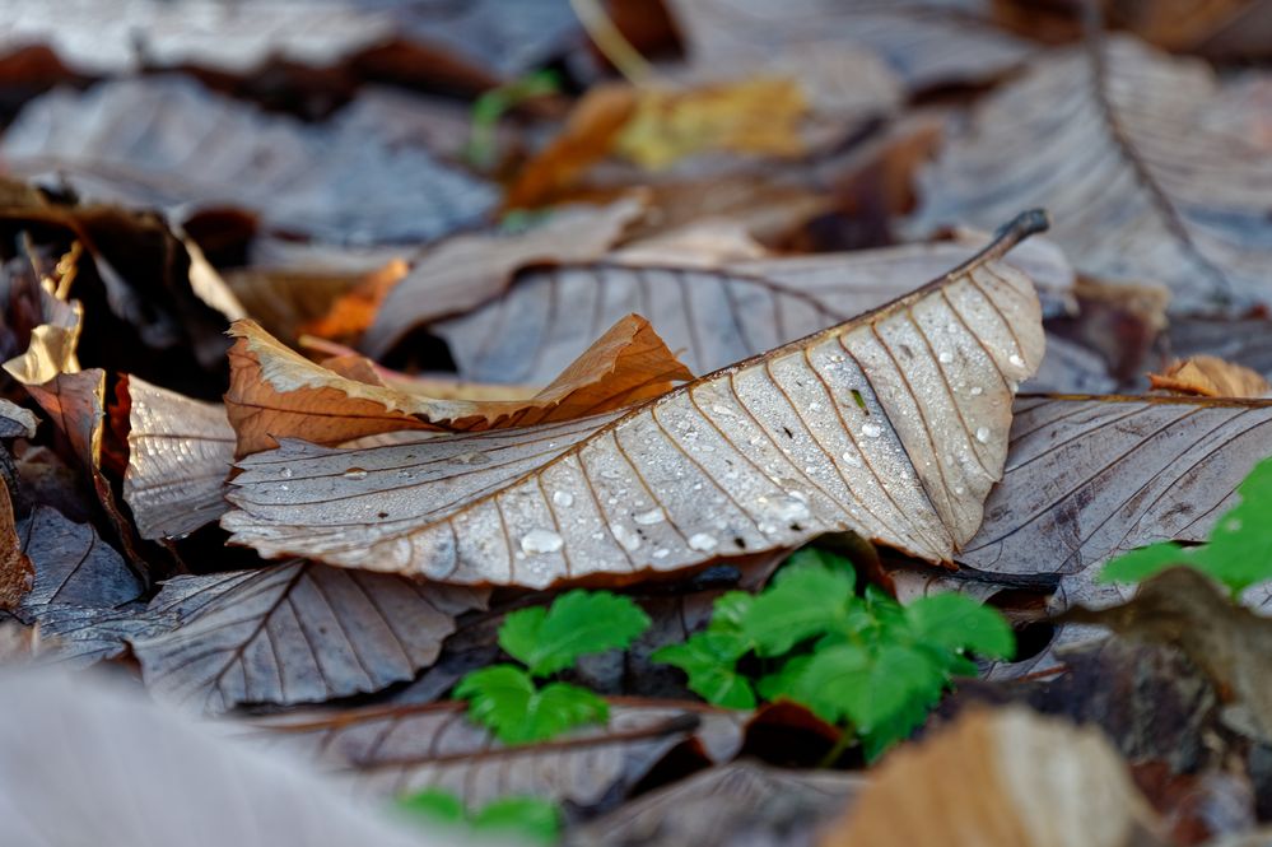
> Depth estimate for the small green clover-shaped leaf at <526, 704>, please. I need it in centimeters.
23.6 centimeters
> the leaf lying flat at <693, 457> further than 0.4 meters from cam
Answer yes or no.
no
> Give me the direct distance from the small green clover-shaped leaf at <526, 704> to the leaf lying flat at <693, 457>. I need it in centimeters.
5.0 centimeters
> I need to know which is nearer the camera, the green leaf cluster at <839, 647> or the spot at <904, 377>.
the green leaf cluster at <839, 647>
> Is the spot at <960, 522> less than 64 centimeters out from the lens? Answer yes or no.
yes
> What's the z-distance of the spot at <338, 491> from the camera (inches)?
10.7 inches
